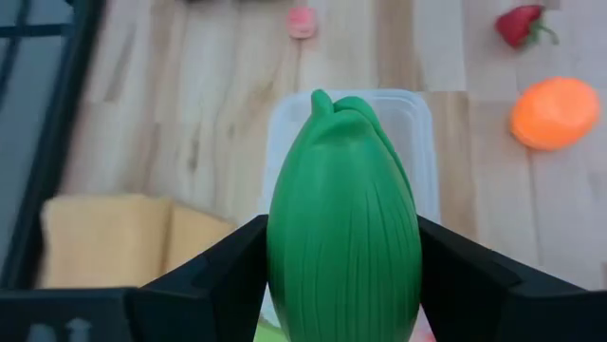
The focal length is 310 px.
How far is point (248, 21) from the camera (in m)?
0.326
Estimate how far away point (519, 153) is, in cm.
25.3
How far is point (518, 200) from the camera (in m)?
0.245
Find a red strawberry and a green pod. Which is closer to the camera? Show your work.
Red strawberry: pixel (519, 25), depth ≈ 26.0 cm
Green pod: pixel (344, 245), depth ≈ 7.1 cm
Compare the depths: 7.1 < 26.0
Closer to the camera: green pod
